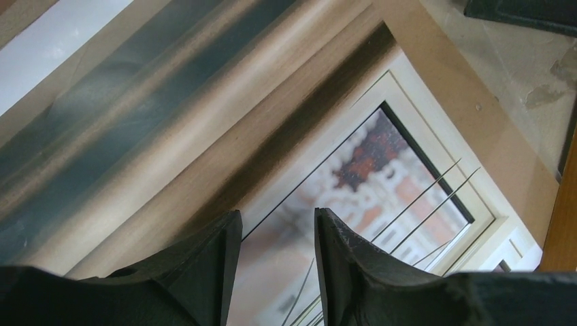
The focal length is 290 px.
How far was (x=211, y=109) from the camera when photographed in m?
0.14

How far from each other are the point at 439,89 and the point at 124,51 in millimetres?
164

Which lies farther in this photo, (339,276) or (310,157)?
(310,157)

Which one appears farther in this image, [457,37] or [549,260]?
[549,260]

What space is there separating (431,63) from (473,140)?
0.06 m

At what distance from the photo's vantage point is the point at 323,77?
15.0 cm

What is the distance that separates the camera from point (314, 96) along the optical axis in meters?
0.15

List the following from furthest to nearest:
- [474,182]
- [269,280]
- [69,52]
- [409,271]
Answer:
[474,182], [269,280], [69,52], [409,271]

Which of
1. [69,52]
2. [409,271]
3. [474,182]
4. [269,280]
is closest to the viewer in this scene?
[409,271]

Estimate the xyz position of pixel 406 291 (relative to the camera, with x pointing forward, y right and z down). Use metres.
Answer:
(0.042, 0.016, 0.018)

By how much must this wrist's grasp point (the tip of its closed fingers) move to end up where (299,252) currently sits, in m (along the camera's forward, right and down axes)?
(0.012, 0.011, 0.023)

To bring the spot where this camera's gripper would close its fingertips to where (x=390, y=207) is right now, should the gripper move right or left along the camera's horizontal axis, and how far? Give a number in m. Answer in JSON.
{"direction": "right", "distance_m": 0.064}

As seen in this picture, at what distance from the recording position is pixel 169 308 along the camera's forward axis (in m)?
0.06

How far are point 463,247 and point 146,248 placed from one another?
187 millimetres

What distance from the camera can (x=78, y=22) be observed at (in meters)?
0.12

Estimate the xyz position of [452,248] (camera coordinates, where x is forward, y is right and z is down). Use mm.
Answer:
(184, 101, 52)

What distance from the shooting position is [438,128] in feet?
0.56

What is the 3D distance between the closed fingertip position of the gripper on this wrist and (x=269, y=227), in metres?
0.01

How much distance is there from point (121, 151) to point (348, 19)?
5.06 inches

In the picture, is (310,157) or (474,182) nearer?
(310,157)

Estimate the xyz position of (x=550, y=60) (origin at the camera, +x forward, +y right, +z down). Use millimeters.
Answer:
(187, 166, -68)

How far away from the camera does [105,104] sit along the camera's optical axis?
5.09 inches

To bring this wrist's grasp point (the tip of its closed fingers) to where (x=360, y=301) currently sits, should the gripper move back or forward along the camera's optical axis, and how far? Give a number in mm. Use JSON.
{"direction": "back", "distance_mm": 85}

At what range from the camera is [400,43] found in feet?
0.52

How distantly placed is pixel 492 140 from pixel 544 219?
76 millimetres

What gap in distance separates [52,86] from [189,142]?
60mm

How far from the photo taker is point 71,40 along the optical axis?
0.12m
